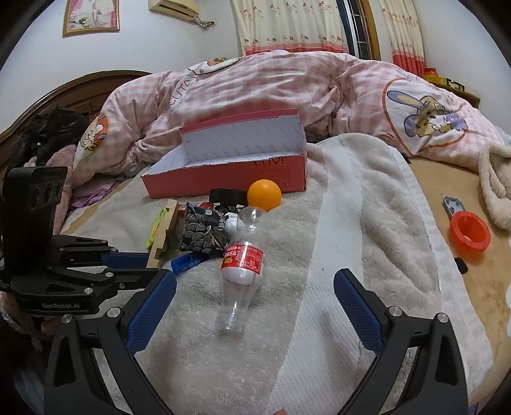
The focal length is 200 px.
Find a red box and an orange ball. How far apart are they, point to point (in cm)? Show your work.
Red box: pixel (233, 152), depth ≈ 42.3 cm
Orange ball: pixel (265, 195), depth ≈ 21.4 cm
Gap across the image ≈ 13.4 cm
Depth gap = 42.3 - 21.4 = 20.9 cm
Distance = √(gap across the image² + depth gap²) = √(13.4² + 20.9²) = 24.8 cm
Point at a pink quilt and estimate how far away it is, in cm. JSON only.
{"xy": [339, 93], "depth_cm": 41.0}
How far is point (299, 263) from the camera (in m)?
0.156
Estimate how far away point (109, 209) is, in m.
0.332
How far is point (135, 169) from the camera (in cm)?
53.8
